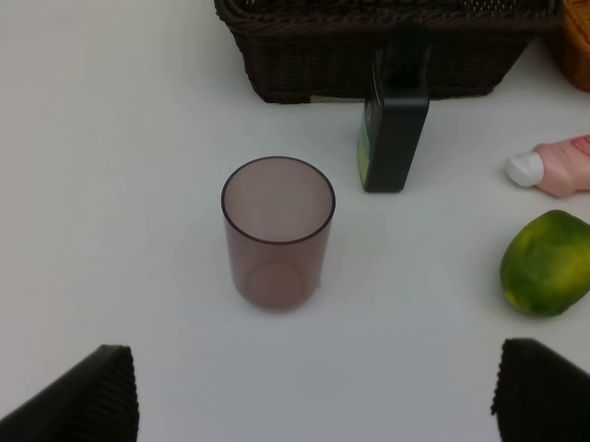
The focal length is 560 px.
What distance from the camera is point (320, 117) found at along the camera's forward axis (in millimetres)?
575

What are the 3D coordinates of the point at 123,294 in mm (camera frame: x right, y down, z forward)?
(-135, 53, 431)

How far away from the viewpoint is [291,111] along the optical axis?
57.9 cm

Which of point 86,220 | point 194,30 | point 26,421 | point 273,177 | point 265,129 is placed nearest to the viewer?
point 26,421

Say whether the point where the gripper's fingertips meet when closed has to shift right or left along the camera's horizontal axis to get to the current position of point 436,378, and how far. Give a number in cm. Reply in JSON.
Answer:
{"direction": "right", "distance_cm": 9.2}

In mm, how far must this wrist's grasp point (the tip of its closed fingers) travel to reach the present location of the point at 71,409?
51

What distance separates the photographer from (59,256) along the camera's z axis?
0.451 m

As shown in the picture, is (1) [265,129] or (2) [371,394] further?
(1) [265,129]

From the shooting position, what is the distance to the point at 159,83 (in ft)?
1.960

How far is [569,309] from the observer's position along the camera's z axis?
43.3 cm

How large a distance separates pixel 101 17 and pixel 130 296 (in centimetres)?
39.7

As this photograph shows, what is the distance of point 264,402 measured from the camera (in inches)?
14.96

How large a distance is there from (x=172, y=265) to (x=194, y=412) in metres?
0.124

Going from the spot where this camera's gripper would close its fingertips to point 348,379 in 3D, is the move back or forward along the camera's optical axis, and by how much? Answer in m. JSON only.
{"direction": "forward", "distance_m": 0.268}

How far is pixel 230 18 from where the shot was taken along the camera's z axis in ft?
1.601

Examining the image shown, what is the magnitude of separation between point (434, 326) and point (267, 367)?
0.129 meters

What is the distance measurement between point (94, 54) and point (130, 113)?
11.1cm

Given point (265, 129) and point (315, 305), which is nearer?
point (315, 305)

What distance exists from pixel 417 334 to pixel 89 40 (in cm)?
48.9

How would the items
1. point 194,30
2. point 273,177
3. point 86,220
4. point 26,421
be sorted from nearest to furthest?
1. point 26,421
2. point 273,177
3. point 86,220
4. point 194,30

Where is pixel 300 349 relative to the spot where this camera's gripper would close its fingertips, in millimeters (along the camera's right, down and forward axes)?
(-3, 61, 283)

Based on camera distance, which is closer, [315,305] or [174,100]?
[315,305]

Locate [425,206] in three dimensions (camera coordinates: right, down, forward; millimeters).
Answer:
(112, -16, 501)

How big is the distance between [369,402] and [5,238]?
31.8 cm

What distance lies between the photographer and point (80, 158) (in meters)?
0.522

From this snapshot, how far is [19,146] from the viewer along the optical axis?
52.7 cm

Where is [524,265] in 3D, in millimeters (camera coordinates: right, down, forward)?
(160, 29, 403)
